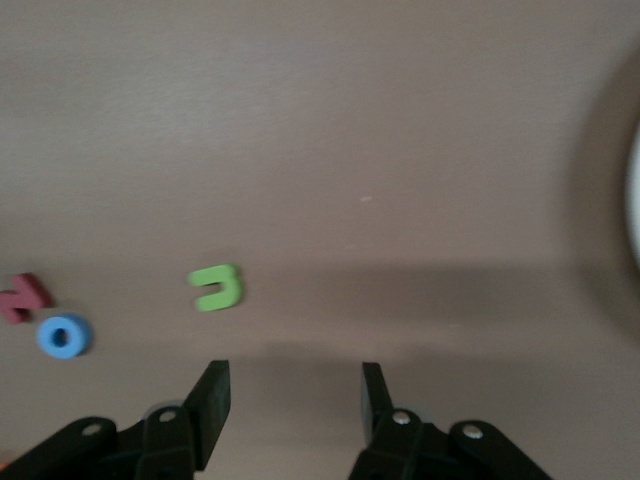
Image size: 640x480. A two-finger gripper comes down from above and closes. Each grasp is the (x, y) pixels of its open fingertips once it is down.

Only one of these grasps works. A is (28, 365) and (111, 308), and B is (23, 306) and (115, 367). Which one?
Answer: A

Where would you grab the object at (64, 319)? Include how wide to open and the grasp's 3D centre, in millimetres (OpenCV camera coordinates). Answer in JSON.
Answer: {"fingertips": [[13, 335], [120, 331]], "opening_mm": 63, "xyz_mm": [-147, 53, 220]}

